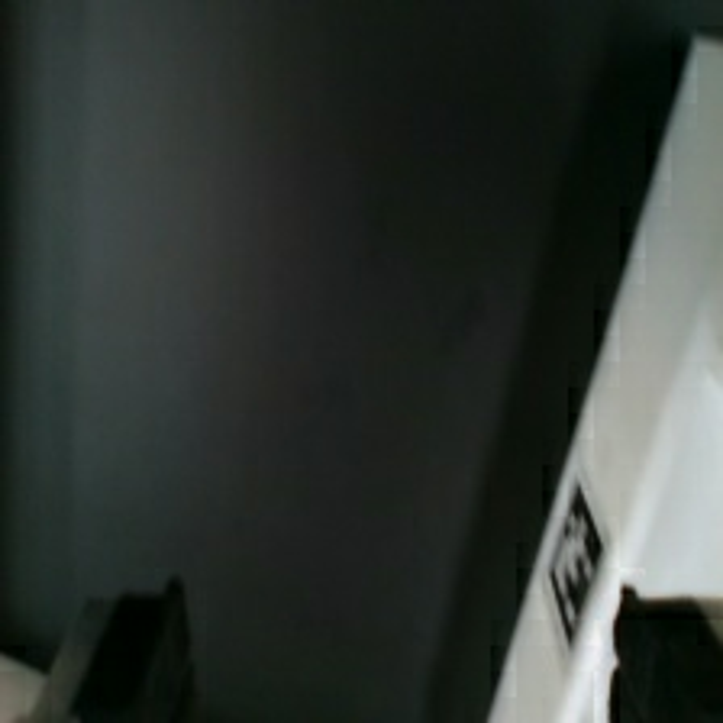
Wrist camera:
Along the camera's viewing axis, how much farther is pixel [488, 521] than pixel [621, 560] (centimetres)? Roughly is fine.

3 cm

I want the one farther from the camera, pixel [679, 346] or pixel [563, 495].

pixel [563, 495]

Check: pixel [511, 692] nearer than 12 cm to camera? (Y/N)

N

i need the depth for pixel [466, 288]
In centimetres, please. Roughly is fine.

15 cm

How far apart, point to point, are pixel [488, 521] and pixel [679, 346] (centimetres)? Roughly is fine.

6 cm

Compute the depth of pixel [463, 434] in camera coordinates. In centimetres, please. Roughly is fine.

16 cm

